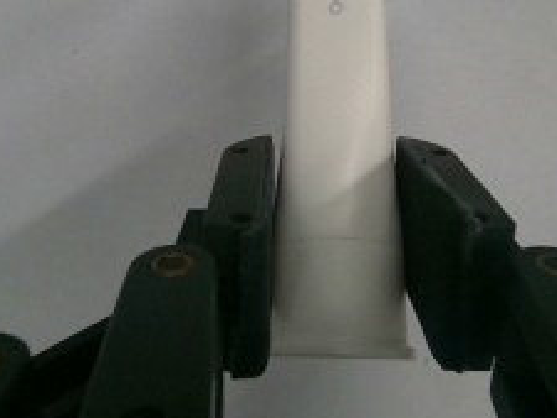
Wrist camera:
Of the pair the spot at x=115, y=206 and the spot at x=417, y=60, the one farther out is the spot at x=417, y=60.
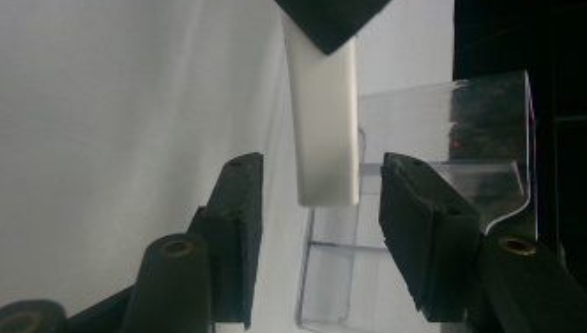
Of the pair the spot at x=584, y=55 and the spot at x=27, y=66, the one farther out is the spot at x=584, y=55.
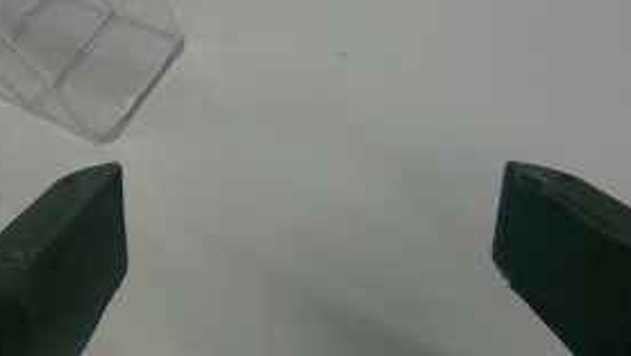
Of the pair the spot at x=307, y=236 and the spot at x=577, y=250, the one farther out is the spot at x=307, y=236.
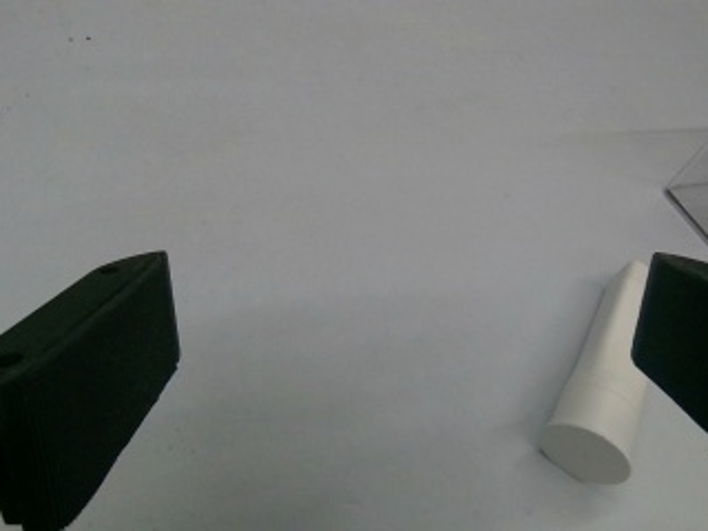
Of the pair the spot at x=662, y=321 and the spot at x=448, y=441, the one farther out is the spot at x=448, y=441.
